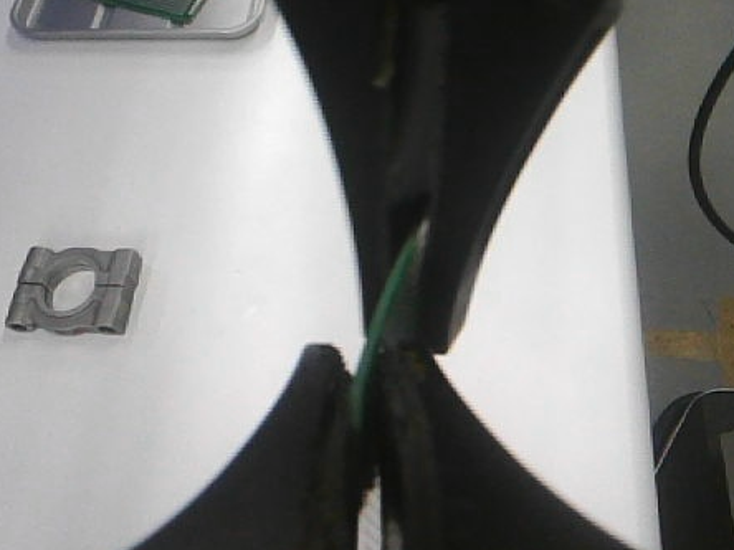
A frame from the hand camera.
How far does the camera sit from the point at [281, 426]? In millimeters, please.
90 millimeters

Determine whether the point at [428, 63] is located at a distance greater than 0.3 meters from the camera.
no

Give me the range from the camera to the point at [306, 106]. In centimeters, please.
40.4 centimeters

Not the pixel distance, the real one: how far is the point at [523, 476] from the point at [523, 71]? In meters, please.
0.078 meters

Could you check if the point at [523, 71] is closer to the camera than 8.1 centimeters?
no

